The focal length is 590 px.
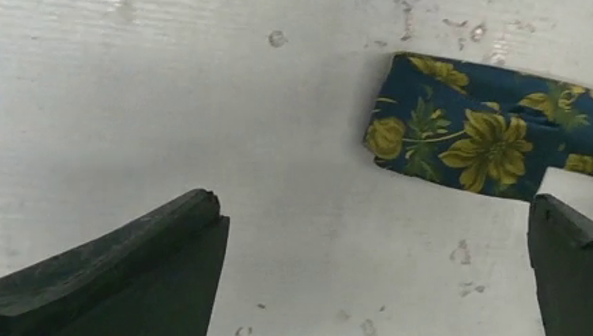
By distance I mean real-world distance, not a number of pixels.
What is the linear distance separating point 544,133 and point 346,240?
102mm

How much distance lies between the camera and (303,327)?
10.99 inches

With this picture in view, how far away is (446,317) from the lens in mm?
301

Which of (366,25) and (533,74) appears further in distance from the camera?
(533,74)

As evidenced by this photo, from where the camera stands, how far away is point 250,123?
0.831 ft

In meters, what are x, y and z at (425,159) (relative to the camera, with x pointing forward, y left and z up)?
(0.234, -0.052, 0.003)

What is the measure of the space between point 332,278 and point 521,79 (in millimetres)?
132

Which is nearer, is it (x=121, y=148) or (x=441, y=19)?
(x=121, y=148)

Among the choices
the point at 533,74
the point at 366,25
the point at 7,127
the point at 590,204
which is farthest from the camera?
the point at 590,204

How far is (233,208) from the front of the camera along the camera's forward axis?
25.8cm

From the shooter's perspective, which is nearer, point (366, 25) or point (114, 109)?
point (114, 109)

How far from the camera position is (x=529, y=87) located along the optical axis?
0.275 m

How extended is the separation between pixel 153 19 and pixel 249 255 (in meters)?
0.105

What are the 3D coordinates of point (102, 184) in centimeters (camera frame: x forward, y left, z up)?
(24.2, 7.3, -0.6)

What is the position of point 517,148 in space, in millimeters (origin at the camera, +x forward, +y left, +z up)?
(236, -93, 8)

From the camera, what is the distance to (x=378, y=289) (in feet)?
0.940

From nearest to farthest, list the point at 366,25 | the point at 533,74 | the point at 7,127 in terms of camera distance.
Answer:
the point at 7,127
the point at 366,25
the point at 533,74

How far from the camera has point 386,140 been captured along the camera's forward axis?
0.240 meters

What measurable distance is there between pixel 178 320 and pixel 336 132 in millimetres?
153

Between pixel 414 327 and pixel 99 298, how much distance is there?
229 millimetres

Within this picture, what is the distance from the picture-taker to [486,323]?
1.016 ft

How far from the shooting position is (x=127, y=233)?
0.386ft

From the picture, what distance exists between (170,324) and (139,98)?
0.446ft
